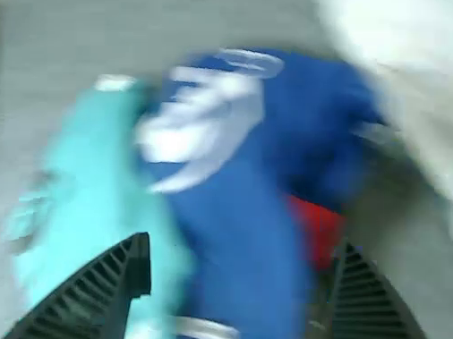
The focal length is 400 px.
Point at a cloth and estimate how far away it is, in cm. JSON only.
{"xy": [249, 129], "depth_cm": 22.6}
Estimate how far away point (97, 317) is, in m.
0.094
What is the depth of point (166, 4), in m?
0.349
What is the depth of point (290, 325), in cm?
19.9
